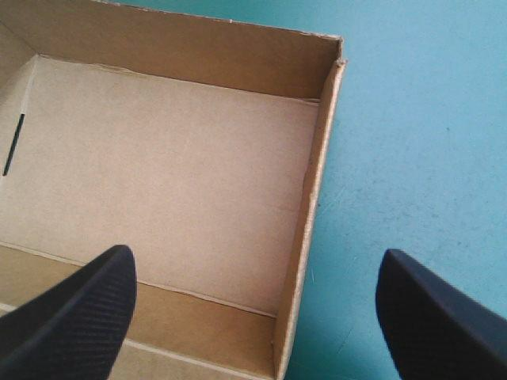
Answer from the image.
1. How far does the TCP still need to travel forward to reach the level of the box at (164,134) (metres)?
0.223m.
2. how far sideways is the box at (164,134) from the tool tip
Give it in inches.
3.1in to the left.
